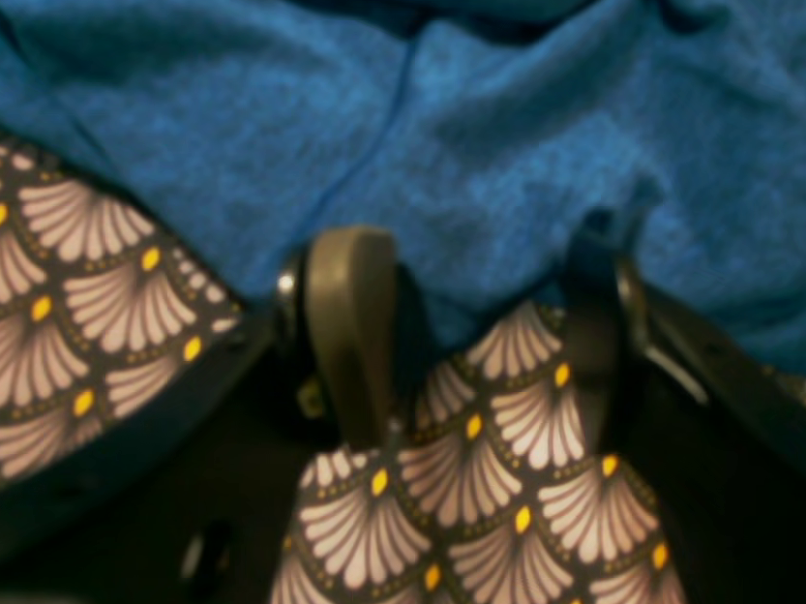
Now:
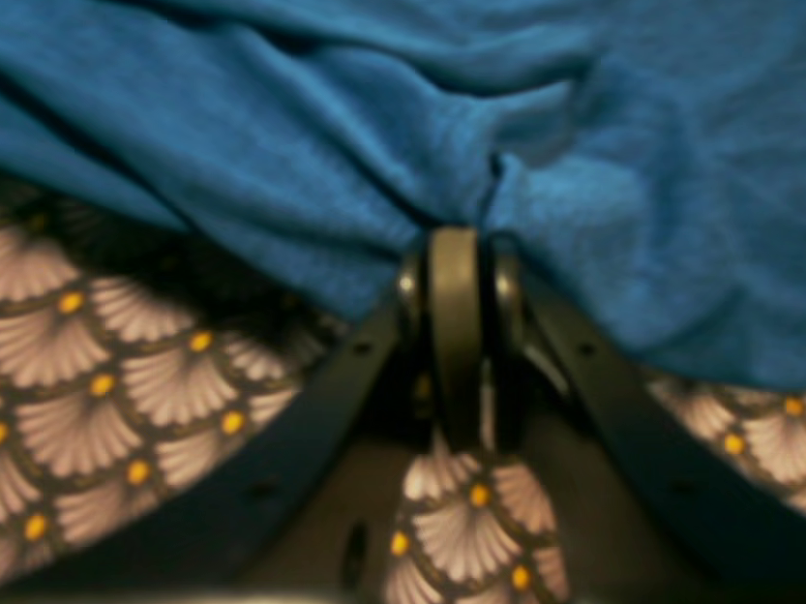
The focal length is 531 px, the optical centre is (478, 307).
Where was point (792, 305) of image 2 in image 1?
out of view
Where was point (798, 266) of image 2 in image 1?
out of view
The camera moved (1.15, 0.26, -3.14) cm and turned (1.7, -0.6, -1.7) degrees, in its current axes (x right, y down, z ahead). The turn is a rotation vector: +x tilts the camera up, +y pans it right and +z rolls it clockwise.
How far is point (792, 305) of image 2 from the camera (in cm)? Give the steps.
Same point in image 1: out of view, so can't triangulate
Depth by eye: about 17.9 cm
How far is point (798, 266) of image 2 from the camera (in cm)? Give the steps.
Same point in image 1: out of view, so can't triangulate
Depth by eye: about 18.2 cm
